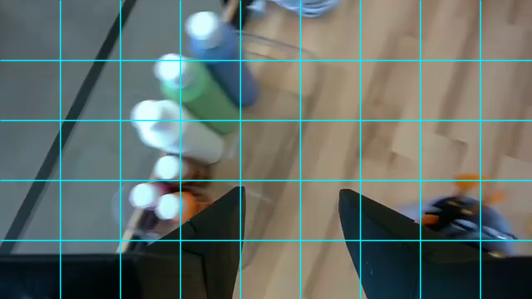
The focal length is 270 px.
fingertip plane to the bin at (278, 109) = 0.303 m
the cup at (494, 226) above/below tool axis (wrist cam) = Down 0.078 m
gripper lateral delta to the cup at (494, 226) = Right 0.177 m
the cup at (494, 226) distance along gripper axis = 0.091 m
